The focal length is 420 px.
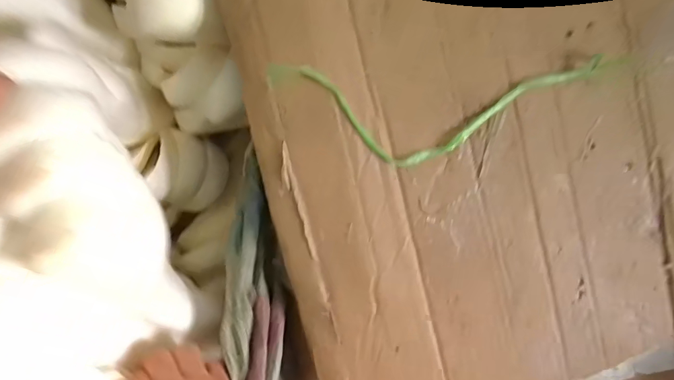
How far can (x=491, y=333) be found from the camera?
1.275 feet

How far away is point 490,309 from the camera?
0.386m

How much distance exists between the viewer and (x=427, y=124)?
1.188 ft

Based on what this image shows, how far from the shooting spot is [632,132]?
374mm

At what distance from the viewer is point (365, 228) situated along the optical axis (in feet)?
1.203

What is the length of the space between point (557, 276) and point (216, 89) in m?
0.383

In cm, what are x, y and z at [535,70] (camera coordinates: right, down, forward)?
(17.2, -10.3, 36.3)

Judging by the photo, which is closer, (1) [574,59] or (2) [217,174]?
(1) [574,59]

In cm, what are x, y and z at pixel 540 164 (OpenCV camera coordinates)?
(18.2, -2.3, 37.5)

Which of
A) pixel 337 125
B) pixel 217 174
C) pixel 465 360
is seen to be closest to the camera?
pixel 337 125

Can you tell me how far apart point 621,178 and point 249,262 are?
13.75 inches

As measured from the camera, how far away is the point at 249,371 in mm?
368

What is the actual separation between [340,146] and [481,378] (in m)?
0.257

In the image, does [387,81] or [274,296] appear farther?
[274,296]

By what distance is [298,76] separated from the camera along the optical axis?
0.350 meters

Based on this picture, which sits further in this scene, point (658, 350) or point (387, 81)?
point (658, 350)

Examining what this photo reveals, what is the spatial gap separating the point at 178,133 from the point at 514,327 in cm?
42.3

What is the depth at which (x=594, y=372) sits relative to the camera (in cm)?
39.8

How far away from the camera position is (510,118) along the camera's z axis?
367 millimetres

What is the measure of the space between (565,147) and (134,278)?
38.2 centimetres

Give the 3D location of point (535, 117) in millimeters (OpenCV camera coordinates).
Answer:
(176, -64, 372)

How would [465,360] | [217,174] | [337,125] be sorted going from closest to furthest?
[337,125]
[465,360]
[217,174]

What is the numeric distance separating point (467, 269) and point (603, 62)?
0.210 m
